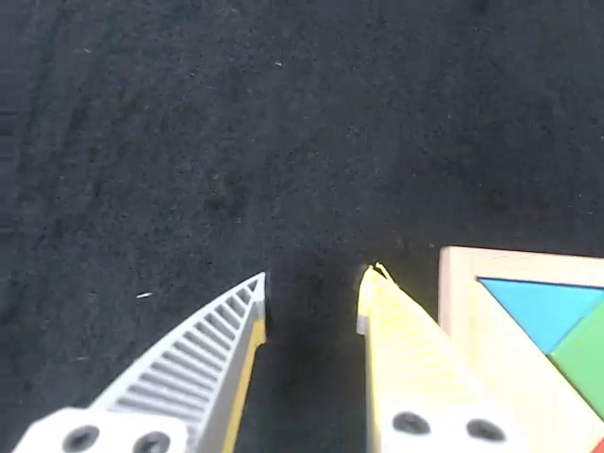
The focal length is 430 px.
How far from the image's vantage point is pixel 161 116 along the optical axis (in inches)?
6.22

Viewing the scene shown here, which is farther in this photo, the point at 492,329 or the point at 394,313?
the point at 492,329

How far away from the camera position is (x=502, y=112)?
171mm

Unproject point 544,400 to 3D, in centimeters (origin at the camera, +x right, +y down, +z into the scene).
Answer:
(8.7, 6.2, 14.8)

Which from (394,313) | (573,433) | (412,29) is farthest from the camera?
(412,29)

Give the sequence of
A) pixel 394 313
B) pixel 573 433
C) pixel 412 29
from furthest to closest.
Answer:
pixel 412 29
pixel 573 433
pixel 394 313

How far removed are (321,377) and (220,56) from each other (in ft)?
0.405

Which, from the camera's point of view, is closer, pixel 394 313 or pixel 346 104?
pixel 394 313

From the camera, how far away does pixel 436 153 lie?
165 millimetres

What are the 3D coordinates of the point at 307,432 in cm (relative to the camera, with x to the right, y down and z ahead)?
(0.5, 7.1, 14.4)

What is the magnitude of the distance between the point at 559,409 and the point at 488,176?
8.6 centimetres

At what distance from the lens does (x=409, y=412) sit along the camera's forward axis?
7.7 cm

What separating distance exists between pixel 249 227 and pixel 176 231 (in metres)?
0.026

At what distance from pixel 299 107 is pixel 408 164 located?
4.7 centimetres

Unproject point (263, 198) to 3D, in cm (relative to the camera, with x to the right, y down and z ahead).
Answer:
(-1.0, -0.8, 15.6)

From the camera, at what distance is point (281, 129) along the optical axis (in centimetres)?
16.1

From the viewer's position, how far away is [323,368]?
14.8 centimetres

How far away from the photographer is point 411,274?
15.6 centimetres

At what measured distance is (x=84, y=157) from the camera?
15.3 centimetres

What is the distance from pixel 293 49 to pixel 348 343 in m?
0.113

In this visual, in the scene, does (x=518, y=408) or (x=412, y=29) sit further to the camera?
(x=412, y=29)

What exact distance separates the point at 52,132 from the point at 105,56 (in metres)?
0.034

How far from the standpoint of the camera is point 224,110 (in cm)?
16.1
